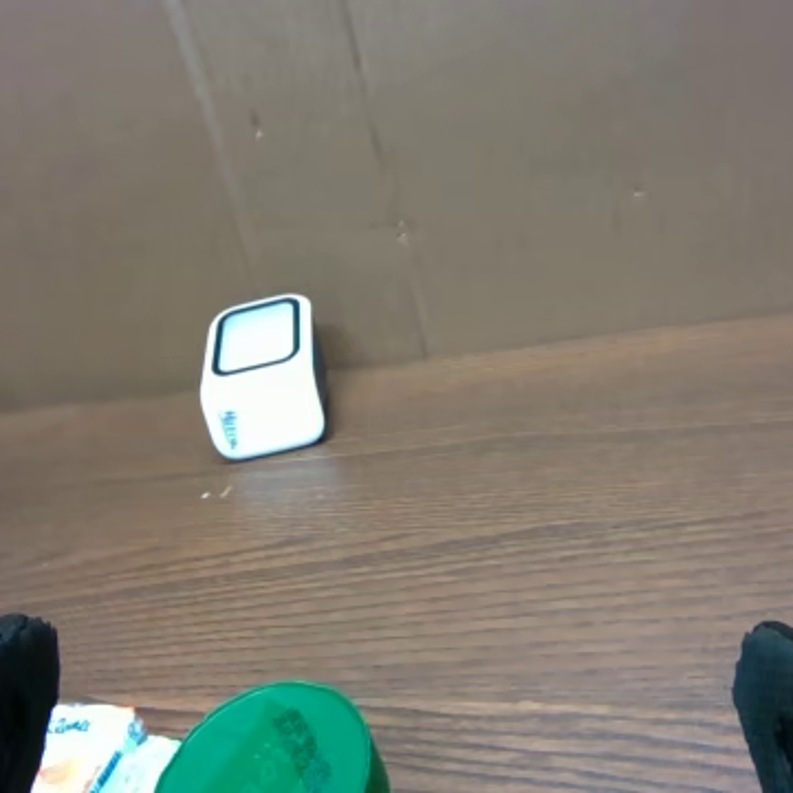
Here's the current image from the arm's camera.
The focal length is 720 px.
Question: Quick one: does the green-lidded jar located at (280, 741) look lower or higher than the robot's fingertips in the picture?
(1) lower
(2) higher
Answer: 1

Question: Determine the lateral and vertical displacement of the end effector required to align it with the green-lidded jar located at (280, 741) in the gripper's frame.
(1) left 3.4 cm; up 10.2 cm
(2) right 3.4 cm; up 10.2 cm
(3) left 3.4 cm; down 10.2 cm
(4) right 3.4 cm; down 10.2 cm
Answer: 3

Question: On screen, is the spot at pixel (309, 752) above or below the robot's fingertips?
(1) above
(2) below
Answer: 2

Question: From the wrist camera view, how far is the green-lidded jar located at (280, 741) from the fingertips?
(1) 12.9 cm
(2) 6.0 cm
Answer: 1

